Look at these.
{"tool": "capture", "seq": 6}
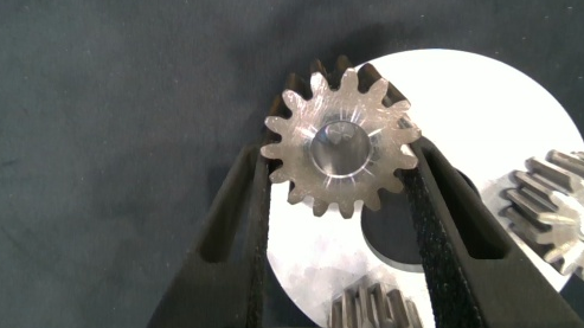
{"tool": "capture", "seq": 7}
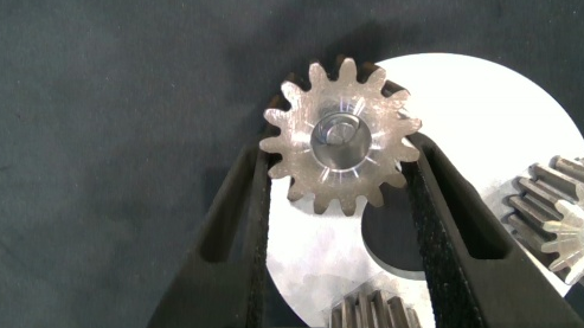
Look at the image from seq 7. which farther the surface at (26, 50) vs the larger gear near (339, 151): The surface at (26, 50)
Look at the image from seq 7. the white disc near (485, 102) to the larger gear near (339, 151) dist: 3.0 inches
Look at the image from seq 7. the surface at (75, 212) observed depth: 7.1 inches
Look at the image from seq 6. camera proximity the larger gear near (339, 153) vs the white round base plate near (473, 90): The larger gear
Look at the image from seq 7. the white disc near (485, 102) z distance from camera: 5.6 inches
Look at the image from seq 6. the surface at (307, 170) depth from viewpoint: 4.2 inches
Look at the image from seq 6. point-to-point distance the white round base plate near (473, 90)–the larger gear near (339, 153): 3.0 inches
